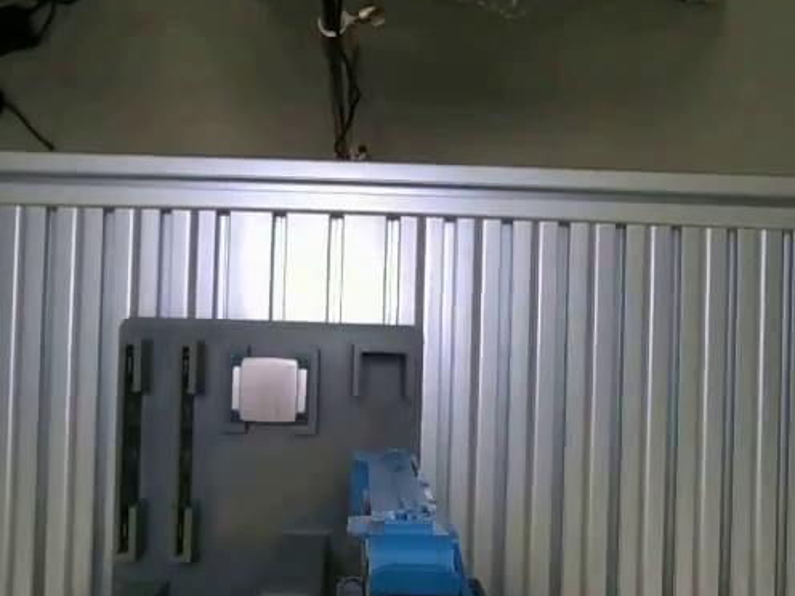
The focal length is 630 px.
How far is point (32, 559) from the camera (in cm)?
42.9
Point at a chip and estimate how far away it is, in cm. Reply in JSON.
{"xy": [273, 390], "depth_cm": 41.2}
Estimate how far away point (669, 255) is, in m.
0.441
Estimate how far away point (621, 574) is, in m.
0.434
